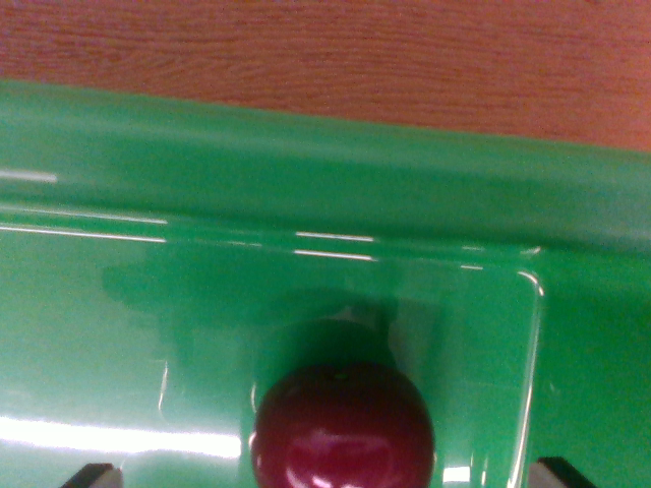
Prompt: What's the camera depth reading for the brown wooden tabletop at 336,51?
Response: 19.2 cm

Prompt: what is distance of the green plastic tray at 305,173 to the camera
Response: 7.2 cm

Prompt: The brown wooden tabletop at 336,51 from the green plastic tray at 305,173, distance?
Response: 13.0 cm

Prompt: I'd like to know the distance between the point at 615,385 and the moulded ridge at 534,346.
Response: 3.0 cm

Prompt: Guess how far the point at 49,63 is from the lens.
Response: 18.3 cm

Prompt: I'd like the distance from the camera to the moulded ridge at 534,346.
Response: 21.2 cm

